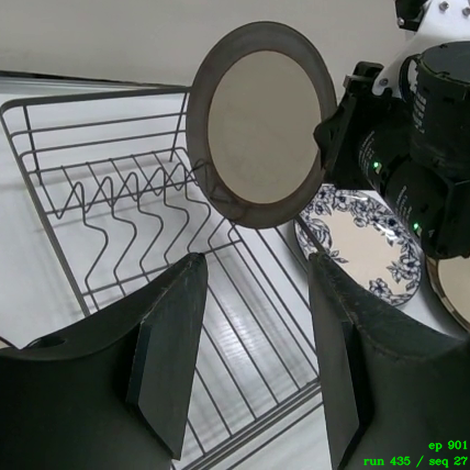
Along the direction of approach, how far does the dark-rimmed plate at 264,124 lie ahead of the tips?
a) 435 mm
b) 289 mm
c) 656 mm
b) 289 mm
